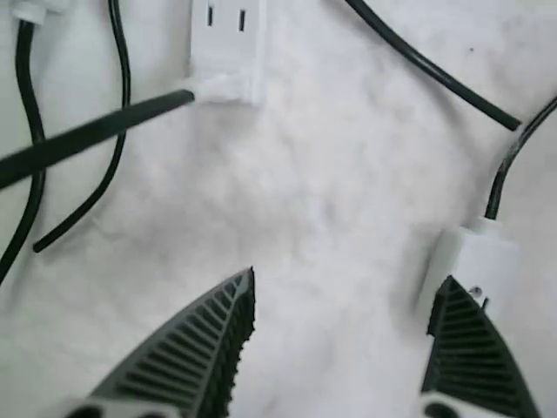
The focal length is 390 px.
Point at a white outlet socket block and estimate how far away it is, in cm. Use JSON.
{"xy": [229, 28], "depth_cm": 15.6}
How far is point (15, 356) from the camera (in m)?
0.209
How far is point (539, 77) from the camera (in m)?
0.167
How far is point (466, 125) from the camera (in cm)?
17.3
